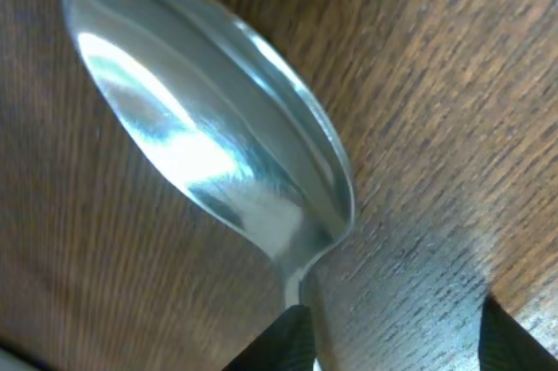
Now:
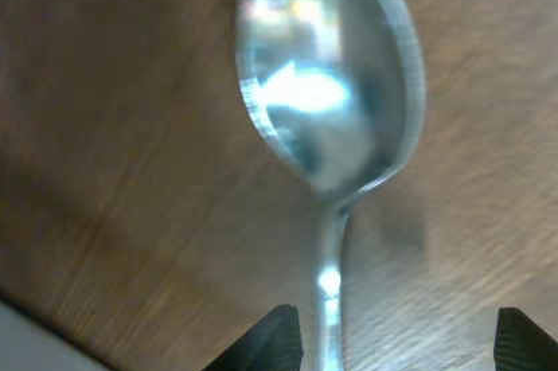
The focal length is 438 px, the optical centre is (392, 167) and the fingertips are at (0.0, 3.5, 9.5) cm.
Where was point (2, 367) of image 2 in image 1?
out of view
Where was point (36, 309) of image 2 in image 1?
[41, 359]
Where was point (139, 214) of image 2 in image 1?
[109, 281]
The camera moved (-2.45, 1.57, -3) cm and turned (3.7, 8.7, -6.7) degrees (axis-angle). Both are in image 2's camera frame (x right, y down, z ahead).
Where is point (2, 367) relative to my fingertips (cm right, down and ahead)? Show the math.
In image 1: out of view, so can't triangulate
Depth ≈ 18.1 cm
Right of the camera ≈ -16.3 cm
Down from the camera ≈ 8.4 cm
Offset = (right, down, depth) − fingertips = (-16.3, 8.4, 18.1) − (0.0, 3.5, 9.5) = (-16.3, 4.9, 8.6) cm
Between the fingers? no
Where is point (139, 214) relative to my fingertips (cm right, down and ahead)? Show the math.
In image 1: (109, 281)
Lens distortion: small
Corrected for the turn = (109, 281) rotated by (-3.7, -8.7, 6.7) degrees = (-19, 285)
Parallax in x = -19 − 139 = -158 px
Pixels from centre = -19 − 392 = -411 px
Depth = (focal length × move right − pixels from centre × move ahead) / parallax = (438 × (-2.45) − (-411) × (-3)) / (-158) = (-1073.1 − 1233) / (-158) = -2306.1 / (-158) = 14.6 cm
Right of the camera = (x − centre x) × depth / focal length = (139 − 392) × 14.6 / 438 = -8.4 cm
Down from the camera = (y − centre y) × depth / focal length = (214 − 167) × 14.6 / 438 = 1.6 cm
Offset = (right, down, depth) − fingertips = (-8.4, 1.6, 14.6) − (0.0, 3.5, 9.5) = (-8.4, -1.9, 5.1) cm
Between the fingers? no
